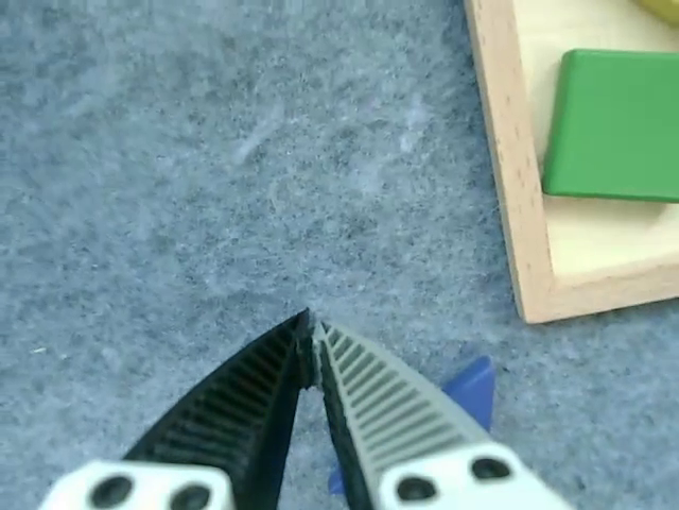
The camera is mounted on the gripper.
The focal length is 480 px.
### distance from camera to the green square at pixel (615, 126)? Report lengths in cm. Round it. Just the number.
12

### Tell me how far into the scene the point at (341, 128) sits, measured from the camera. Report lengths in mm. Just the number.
133

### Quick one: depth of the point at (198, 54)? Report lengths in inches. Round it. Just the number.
5

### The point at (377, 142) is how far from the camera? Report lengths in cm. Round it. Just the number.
13

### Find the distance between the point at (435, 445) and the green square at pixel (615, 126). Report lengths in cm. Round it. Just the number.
9

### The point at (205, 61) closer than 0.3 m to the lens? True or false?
true

